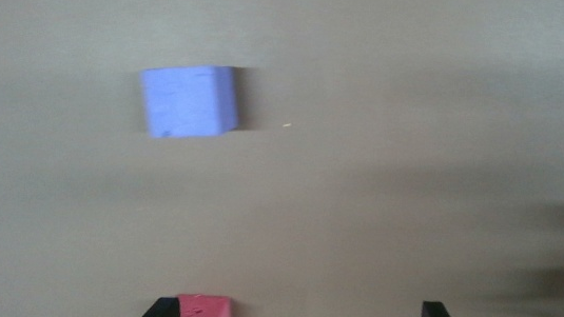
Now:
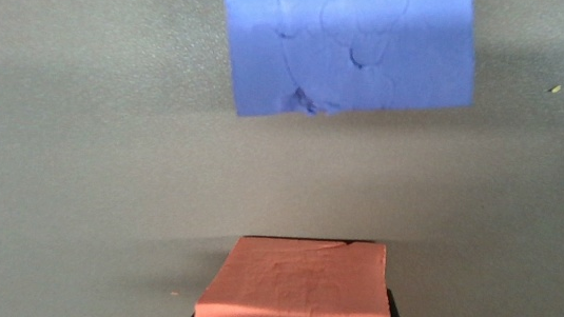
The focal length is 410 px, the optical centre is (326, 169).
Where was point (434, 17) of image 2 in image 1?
[204, 108]
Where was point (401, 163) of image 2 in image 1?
[227, 152]
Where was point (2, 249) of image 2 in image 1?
[65, 187]
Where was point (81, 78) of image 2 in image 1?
[100, 117]
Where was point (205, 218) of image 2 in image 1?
[150, 175]
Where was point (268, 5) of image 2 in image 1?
[156, 104]
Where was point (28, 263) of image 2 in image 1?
[76, 194]
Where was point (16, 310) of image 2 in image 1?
[70, 215]
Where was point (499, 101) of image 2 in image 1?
[263, 128]
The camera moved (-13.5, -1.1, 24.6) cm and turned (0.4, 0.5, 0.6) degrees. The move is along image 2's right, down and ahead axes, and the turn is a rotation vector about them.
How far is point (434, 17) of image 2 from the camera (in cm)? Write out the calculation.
In image 1: (204, 108)
Lens distortion: small
Without the rotation = (204, 108) rotated by (-0.4, -0.5, -0.6) degrees = (200, 112)
Shift in x = 200 - 434 = -234 px
Pixels from centre = 200 - 326 = -126 px
Depth = (focal length * move right - pixels from centre * move ahead) / shift = (410 * (-13.5) - (-126) * 24.6) / (-234) = (-5535 - (-3099.6)) / (-234) = -2435.4 / (-234) = 10.4 cm
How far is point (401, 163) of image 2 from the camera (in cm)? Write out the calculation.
In image 1: (227, 152)
Lens distortion: small
Without the rotation = (227, 152) rotated by (-0.4, -0.5, -0.6) degrees = (223, 156)
Shift in x = 223 - 401 = -178 px
Pixels from centre = 223 - 326 = -103 px
Depth = (focal length * move right - pixels from centre * move ahead) / shift = (410 * (-13.5) - (-103) * 24.6) / (-178) = (-5535 - (-2533.8)) / (-178) = -3001.2 / (-178) = 16.9 cm
